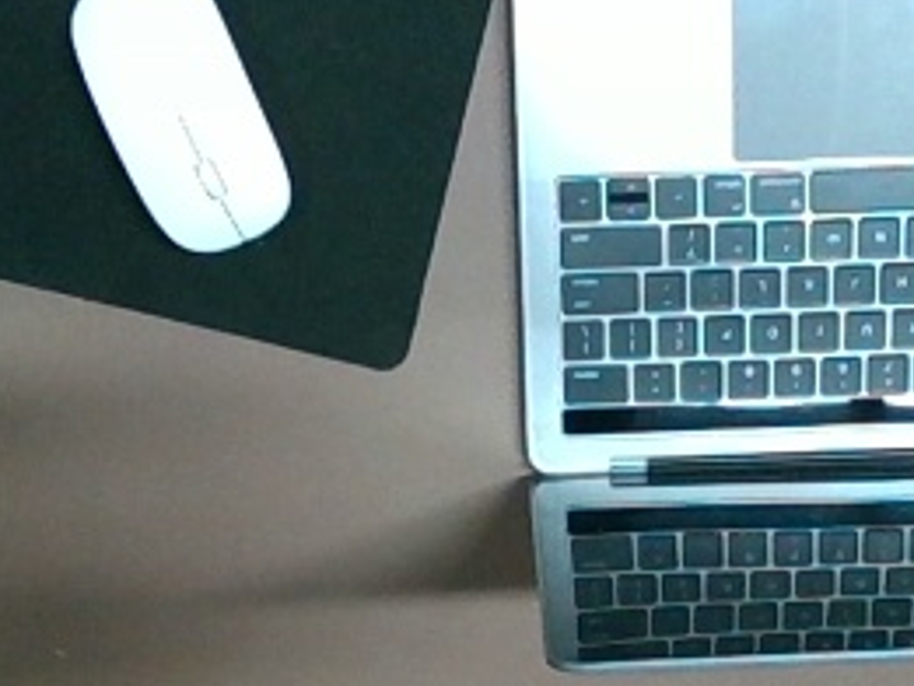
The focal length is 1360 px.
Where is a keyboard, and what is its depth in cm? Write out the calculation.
Pixel: (807, 285)
Opposite edges: (900, 166), (911, 393)
Apparent span = sqrt((911 - 900)^2 + (393 - 166)^2) = 227 px
Real span ≈ 9.0 cm
Depth = focal length * real span / apparent span = 1360 * 9.0 / 227 = 53.9 cm
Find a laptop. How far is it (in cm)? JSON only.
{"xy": [901, 211], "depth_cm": 53.3}
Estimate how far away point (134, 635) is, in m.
0.575
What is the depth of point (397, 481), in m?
0.561
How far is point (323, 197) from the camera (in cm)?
53.7
